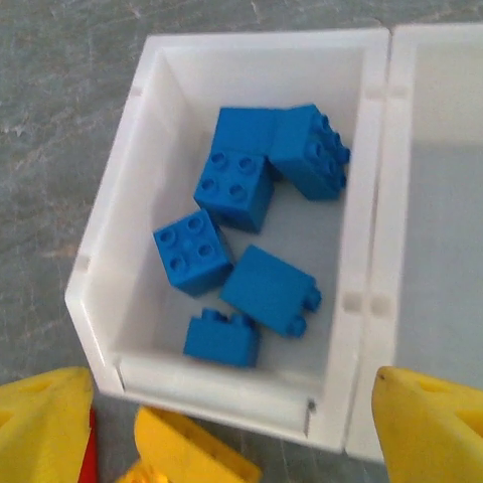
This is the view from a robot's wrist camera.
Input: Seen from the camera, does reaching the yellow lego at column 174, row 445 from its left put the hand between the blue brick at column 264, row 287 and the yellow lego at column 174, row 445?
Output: No
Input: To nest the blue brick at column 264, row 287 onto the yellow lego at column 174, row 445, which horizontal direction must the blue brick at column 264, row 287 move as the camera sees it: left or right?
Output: Left
